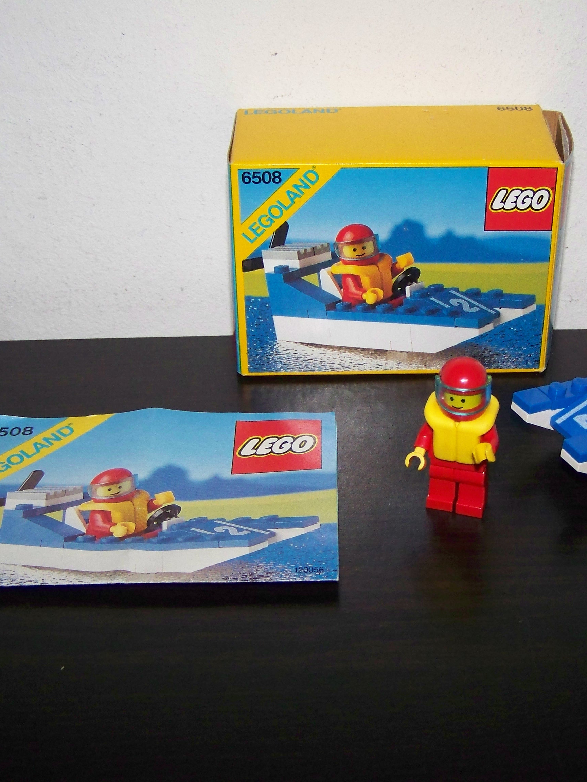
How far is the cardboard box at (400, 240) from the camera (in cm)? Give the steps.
Edge pixels: (231, 238), (557, 238)
Real span ≈ 10.3 cm
Span in pixels = 557 - 231 = 326 px
Focal length ≈ 1140 px
Depth = focal length × real span / span in pixels = 1140 × 10.3 / 326 = 36.0 cm
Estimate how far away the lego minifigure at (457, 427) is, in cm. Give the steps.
Edge pixels: (474, 358), (439, 509)
Real span ≈ 4.1 cm
Span in pixels = √((474 - 439)² + (509 - 358)²) = 155 px
Depth = focal length × real span / span in pixels = 1140 × 4.1 / 155 = 30.2 cm
